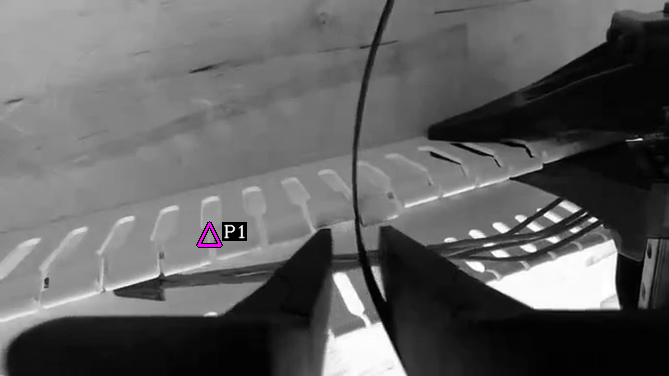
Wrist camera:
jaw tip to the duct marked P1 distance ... 2.0in.
